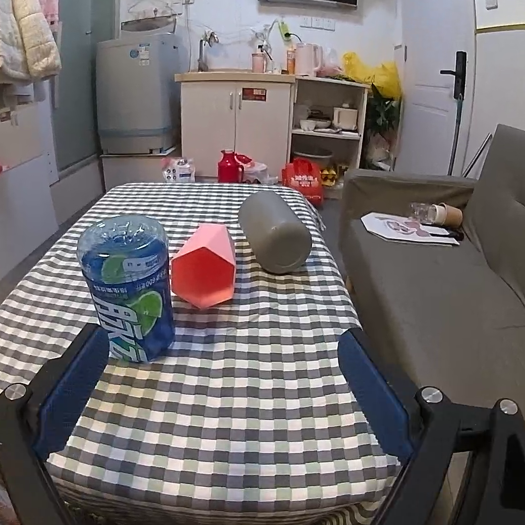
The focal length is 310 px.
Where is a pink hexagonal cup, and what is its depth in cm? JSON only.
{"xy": [206, 269], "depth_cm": 29.2}
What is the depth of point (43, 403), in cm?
6.2
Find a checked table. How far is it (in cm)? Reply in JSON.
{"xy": [225, 387], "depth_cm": 22.4}
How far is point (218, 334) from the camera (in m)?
0.275
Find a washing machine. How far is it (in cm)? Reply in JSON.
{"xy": [137, 89], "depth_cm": 173.3}
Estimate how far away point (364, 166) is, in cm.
203.7
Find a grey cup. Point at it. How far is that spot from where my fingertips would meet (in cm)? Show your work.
Where the fingertips would meet: pixel (227, 327), depth ≈ 12.9 cm
Grey cup: pixel (274, 233), depth ≈ 33.6 cm
Ahead = object depth - fingertip depth = 33.6 - 12.9 = 20.7 cm
Right of the fingertips ≈ 5.3 cm
Down from the fingertips ≈ -4.6 cm
Straight-line distance = sqrt(ahead^2 + right^2 + down^2) = sqrt(20.7^2 + 5.3^2 + (-4.6)^2) = 21.9 cm
